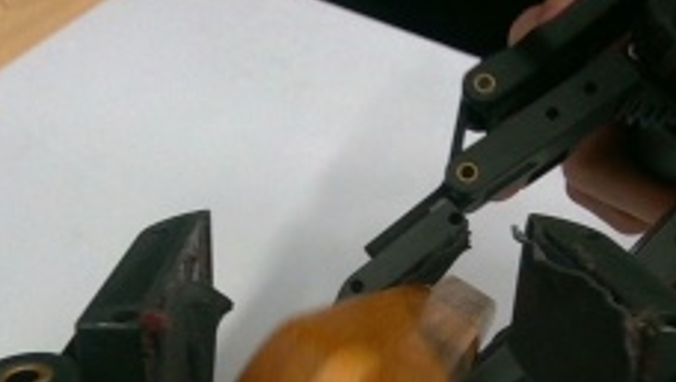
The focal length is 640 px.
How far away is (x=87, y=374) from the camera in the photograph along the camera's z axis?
0.067m

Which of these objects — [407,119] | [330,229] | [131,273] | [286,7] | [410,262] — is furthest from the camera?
[286,7]

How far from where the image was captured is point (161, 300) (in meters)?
0.074

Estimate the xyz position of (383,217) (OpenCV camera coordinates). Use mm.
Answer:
(25, 15, 362)

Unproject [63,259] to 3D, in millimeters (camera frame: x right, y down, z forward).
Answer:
(-135, 34, 308)

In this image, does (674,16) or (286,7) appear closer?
(674,16)

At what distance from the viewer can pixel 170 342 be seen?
74 mm

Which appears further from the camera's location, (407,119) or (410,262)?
(407,119)

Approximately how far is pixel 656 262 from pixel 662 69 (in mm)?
45

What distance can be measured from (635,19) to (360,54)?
0.316 m

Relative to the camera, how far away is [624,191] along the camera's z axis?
0.186m

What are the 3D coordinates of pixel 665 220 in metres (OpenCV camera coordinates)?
(0.073, 0.007, 0.147)

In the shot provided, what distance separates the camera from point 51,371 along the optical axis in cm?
6.5

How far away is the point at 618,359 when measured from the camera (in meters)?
0.075

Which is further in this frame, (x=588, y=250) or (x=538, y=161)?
(x=538, y=161)

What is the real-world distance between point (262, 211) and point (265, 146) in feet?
0.169

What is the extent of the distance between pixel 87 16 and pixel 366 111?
8.21 inches

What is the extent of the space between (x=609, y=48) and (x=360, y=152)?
240mm

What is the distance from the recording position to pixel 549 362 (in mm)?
91

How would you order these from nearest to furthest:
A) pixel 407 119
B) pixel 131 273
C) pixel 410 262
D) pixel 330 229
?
pixel 131 273, pixel 410 262, pixel 330 229, pixel 407 119

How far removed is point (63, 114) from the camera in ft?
1.240

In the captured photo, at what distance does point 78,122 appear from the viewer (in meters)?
0.374

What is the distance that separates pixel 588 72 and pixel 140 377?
13.0 centimetres
